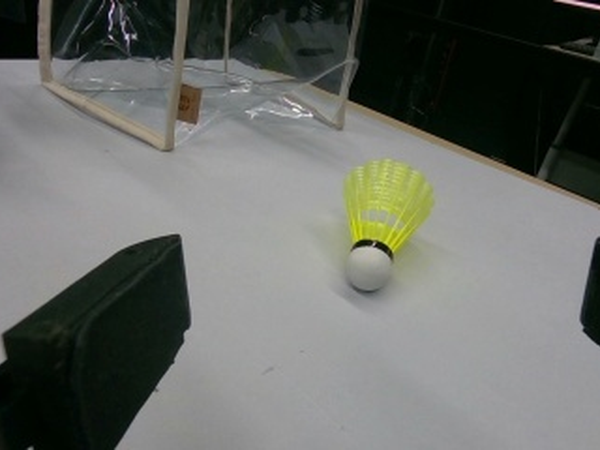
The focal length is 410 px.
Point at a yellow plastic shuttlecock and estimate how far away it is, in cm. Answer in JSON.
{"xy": [387, 190], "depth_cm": 26.1}
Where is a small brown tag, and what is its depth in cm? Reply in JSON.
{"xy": [188, 92], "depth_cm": 34.2}
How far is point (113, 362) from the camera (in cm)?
6.0
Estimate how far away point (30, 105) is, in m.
0.38
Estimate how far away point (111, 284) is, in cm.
6.4
